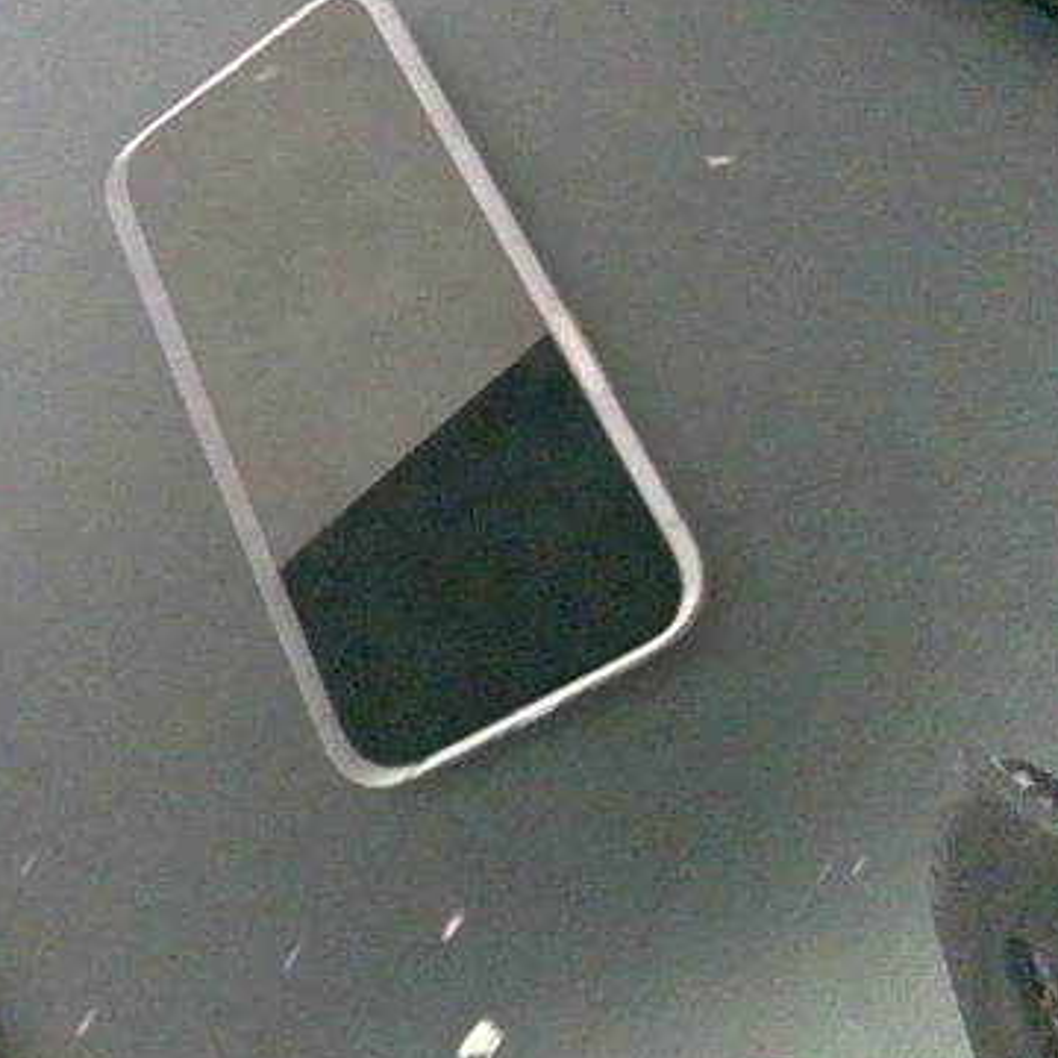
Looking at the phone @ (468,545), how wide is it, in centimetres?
7.7 cm
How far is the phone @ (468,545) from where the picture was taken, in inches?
Looks like 8.0 in.
